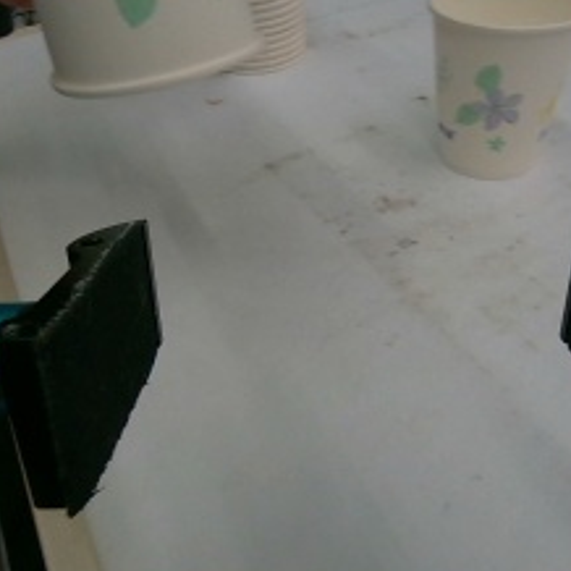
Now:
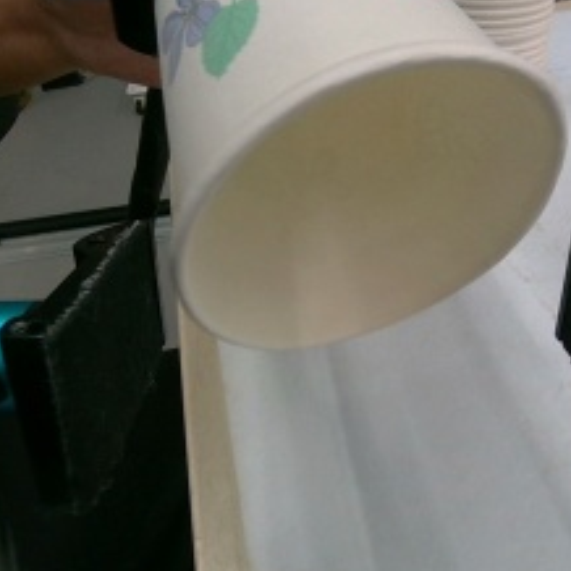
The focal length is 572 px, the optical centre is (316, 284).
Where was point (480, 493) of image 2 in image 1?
[274, 369]
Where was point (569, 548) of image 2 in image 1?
[347, 391]
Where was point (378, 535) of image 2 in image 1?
[191, 423]
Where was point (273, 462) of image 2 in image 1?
hidden
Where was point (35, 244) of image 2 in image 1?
out of view
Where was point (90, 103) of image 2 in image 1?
out of view
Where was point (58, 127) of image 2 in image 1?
out of view
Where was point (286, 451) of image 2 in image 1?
hidden
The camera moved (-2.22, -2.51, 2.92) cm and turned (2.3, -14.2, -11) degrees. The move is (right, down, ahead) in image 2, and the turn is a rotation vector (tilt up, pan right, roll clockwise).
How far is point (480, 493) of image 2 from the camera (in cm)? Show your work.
In image 1: (274, 369)
Lens distortion: small
With the camera's turn undone = (274, 369) rotated by (-2.3, 14.2, 11) degrees = (398, 397)
Disparity in y = 397 - 493 = -96 px
Pixels from centre = 397 - 284 = 113 px
Depth = (focal length * move down - pixels from centre * move ahead) / disparity = (572 * (-2.51) - 113 * 2.92) / (-96) = (-1435.72 - 329.96) / (-96) = -1765.68 / (-96) = 18.4 cm
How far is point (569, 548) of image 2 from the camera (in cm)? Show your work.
In image 1: (347, 391)
Lens distortion: small
With the camera's turn undone = (347, 391) rotated by (-2.3, 14.2, 11) degrees = (469, 438)
Disparity in y = 438 - 548 = -110 px
Pixels from centre = 438 - 284 = 154 px
Depth = (focal length * move down - pixels from centre * move ahead) / disparity = (572 * (-2.51) - 154 * 2.92) / (-110) = (-1435.72 - 449.68) / (-110) = -1885.4 / (-110) = 17.1 cm
